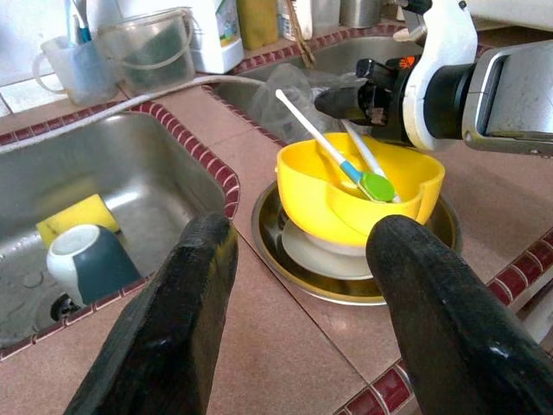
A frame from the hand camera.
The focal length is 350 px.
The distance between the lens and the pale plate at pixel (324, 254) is 0.236 m.
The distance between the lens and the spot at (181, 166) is 0.452 m.
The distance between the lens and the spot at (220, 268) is 0.083 m.
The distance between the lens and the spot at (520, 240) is 0.263 m.
